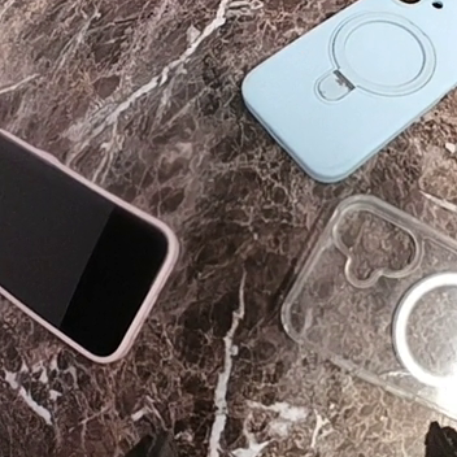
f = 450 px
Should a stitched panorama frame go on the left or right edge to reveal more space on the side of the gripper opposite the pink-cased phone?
right
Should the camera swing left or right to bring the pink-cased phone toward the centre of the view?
left
